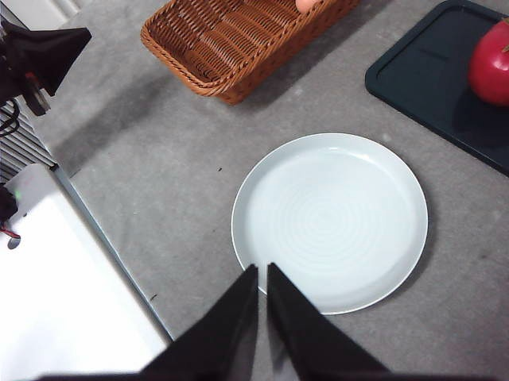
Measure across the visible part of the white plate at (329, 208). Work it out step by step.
Physical size ~ 18.4 cm
Edge pixels: (240, 188), (420, 252)
Size in pixels = sqrt((420 - 240)**2 + (252 - 188)**2) = 191 px
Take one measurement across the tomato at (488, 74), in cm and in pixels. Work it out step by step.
Physical size ~ 6.5 cm
Edge pixels: (488, 31), (488, 102)
Size in pixels = 102 - 31 = 71 px
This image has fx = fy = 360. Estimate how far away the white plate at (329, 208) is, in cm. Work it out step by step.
Distance from the camera = focal length * physical size / size in pixels = 360 * 18.4 / 191 = 34.7 cm
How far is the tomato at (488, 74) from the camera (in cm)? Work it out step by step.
Distance from the camera = focal length * physical size / size in pixels = 360 * 6.5 / 71 = 33.0 cm
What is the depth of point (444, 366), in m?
0.282
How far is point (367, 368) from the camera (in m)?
0.067
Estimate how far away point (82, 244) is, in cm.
43.0
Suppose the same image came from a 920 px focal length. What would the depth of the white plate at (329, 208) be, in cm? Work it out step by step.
Distance from the camera = focal length * physical size / size in pixels = 920 * 18.4 / 191 = 88.6 cm
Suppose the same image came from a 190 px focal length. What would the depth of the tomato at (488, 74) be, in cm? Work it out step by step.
Distance from the camera = focal length * physical size / size in pixels = 190 * 6.5 / 71 = 17.4 cm
